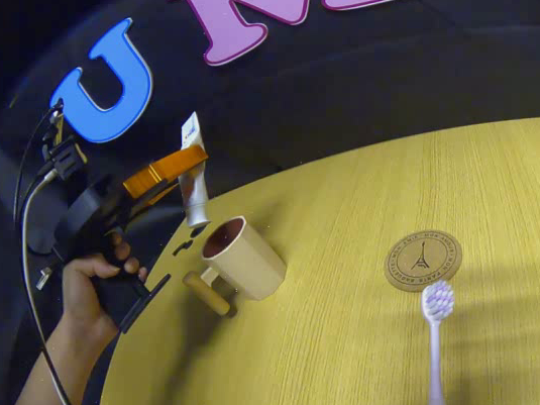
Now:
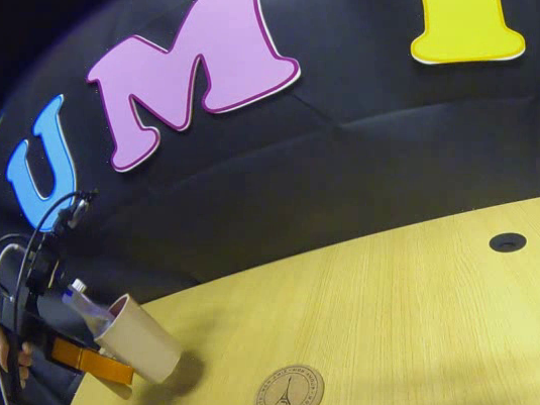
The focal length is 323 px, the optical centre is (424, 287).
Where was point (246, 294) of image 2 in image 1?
[349, 174]
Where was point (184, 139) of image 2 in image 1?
[293, 34]
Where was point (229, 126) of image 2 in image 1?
[349, 22]
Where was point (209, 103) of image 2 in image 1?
[330, 2]
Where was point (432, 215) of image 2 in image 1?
[534, 116]
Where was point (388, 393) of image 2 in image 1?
[530, 256]
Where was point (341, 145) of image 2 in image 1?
[462, 44]
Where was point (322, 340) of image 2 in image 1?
[453, 211]
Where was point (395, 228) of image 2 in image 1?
[498, 124]
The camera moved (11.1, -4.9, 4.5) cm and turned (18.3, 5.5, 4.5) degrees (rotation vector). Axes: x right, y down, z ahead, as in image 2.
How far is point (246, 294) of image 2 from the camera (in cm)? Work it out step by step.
In image 1: (349, 174)
Lens distortion: too large to triangulate
Estimated depth ≈ 48.2 cm
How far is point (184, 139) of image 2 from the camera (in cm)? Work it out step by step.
In image 1: (293, 34)
Lens distortion: too large to triangulate
Estimated depth ≈ 34.6 cm
